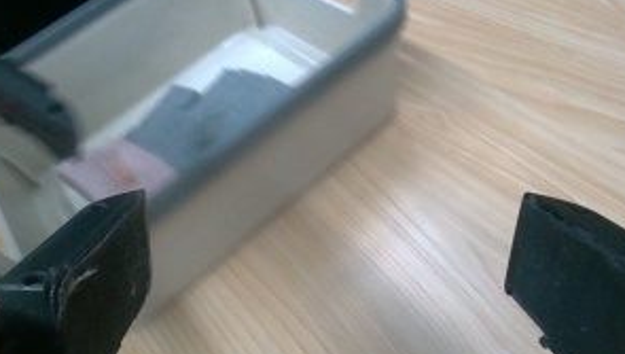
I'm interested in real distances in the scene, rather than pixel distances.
The spot at column 39, row 278 and the spot at column 551, row 92 sit about 326 millimetres from each other.
As far as I can tell, the spot at column 39, row 278 is 59 millimetres from the camera.
Of the spot at column 543, row 124 and the spot at column 299, row 13, the shallower in depth is the spot at column 543, row 124.
From the viewpoint of this photo, the spot at column 399, row 128 is 318 millimetres away.
In camera coordinates, the spot at column 551, row 92 has a depth of 313 millimetres.
The estimated depth of the spot at column 162, row 145 from the camera is 303 millimetres.
